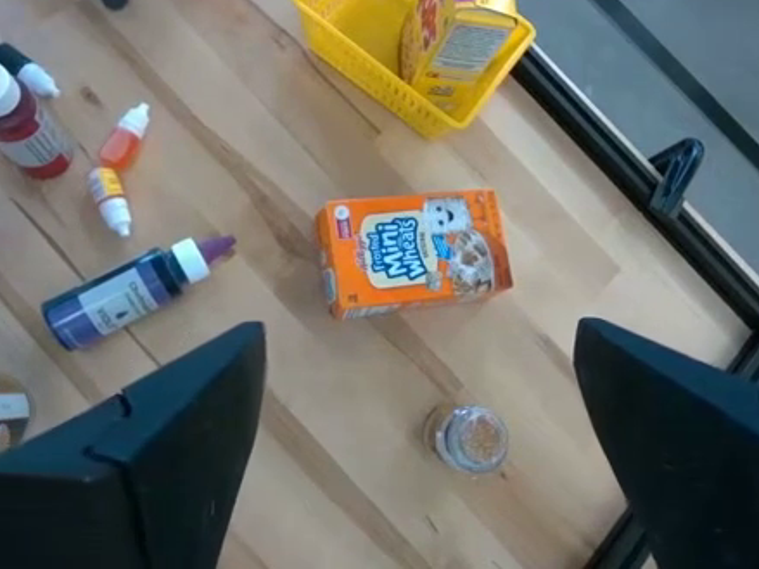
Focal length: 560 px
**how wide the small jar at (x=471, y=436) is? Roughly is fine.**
Probably around 4 cm.

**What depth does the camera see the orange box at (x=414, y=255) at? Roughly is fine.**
It's roughly 37 cm from the lens.

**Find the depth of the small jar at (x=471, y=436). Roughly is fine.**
Roughly 34 cm from the viewpoint.

